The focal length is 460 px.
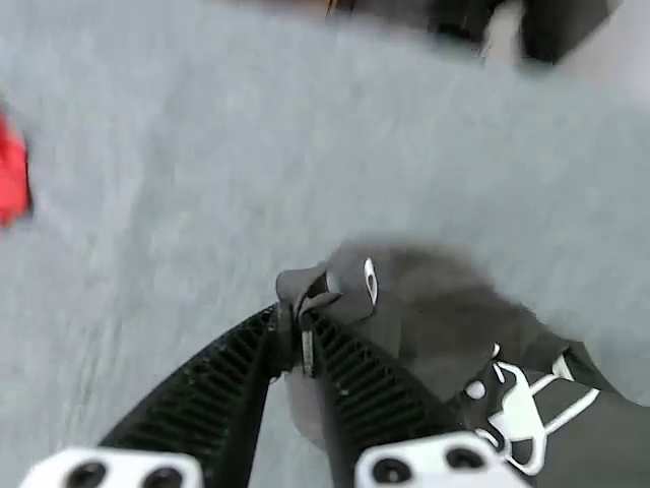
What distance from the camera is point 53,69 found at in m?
0.37

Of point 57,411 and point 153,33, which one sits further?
point 153,33

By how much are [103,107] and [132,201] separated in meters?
0.08

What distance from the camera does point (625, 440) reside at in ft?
0.78

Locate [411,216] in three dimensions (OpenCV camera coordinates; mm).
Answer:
(80, -18, 374)

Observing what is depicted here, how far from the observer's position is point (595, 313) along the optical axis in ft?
1.22

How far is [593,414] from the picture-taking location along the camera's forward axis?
0.24m

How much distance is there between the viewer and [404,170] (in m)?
0.39

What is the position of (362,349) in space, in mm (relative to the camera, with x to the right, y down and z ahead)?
(12, 26, 108)

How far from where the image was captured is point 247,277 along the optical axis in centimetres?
34.0

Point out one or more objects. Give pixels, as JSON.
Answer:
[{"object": "shirt", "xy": [427, 314]}]

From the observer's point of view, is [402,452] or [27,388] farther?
[27,388]

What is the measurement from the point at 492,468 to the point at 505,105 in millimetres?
407

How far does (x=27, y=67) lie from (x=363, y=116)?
271 millimetres

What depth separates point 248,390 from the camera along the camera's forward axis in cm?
9.6

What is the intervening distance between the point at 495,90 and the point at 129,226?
0.34 m

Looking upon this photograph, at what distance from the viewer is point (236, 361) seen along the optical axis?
10.6 cm

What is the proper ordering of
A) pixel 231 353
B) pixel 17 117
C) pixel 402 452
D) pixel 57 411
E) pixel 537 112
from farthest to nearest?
pixel 537 112, pixel 17 117, pixel 57 411, pixel 231 353, pixel 402 452
